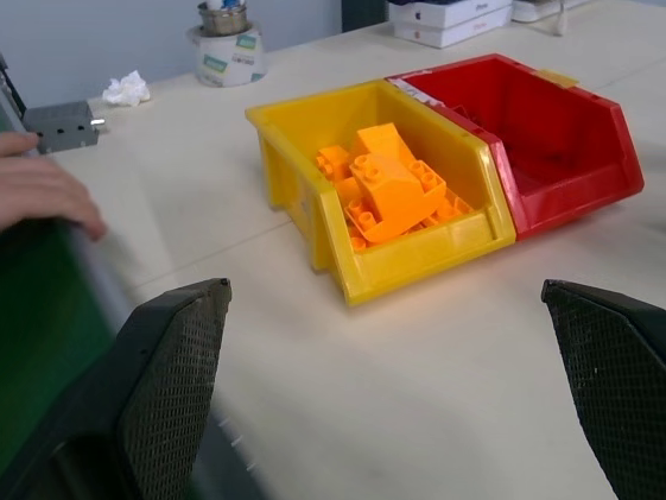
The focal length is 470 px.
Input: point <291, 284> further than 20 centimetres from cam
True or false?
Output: true
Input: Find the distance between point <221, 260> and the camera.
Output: 33.0 centimetres
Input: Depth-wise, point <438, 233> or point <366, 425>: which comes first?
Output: point <366, 425>
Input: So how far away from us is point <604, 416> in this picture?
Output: 7.9 centimetres
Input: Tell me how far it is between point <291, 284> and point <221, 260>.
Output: 5.9 centimetres
